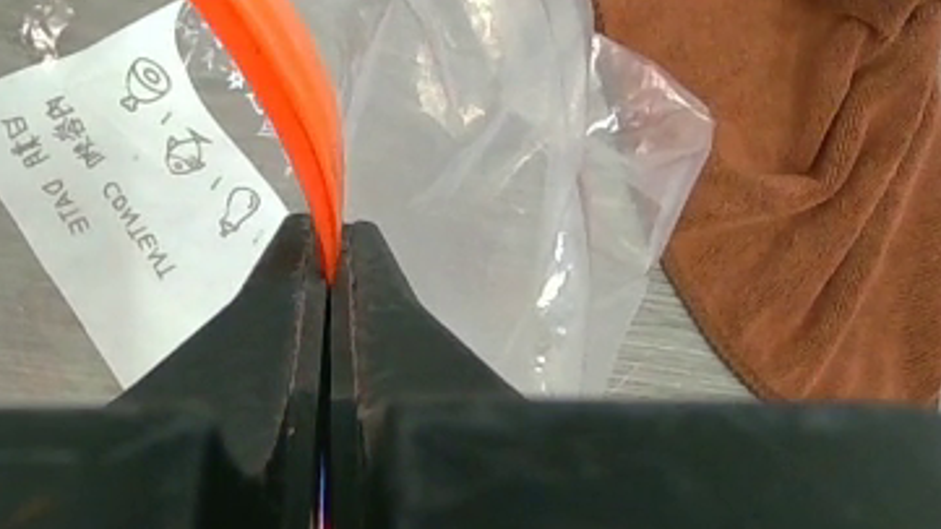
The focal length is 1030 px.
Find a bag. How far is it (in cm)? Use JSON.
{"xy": [71, 42], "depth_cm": 31.7}
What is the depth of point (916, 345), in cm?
40.6
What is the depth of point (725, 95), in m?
0.39
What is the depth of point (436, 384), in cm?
8.7
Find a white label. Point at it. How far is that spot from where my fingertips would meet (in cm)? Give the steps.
Where the fingertips would meet: pixel (328, 241), depth ≈ 14.9 cm
White label: pixel (144, 212), depth ≈ 31.7 cm
Forward = object depth − fingertip depth = 31.7 − 14.9 = 16.8 cm
Right of the fingertips ≈ -5.9 cm
Down from the fingertips ≈ 1.1 cm
Straight-line distance = √(forward² + right² + down²) = √(16.8² + (-5.9)² + 1.1²) = 17.8 cm
